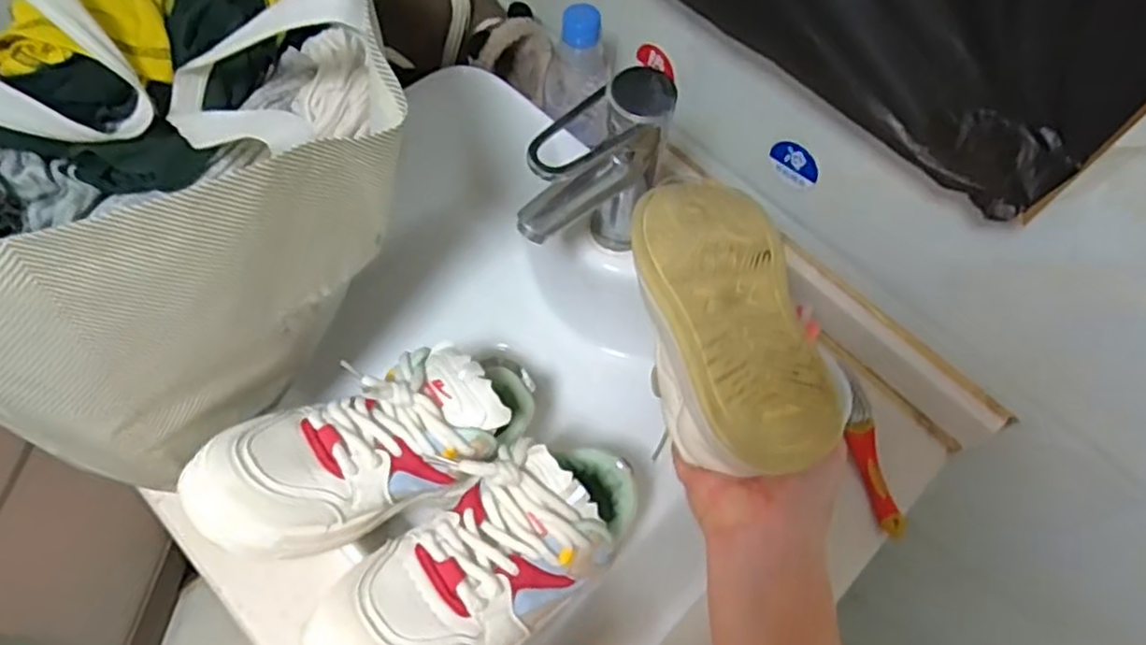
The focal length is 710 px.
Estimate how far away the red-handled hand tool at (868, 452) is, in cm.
66.2
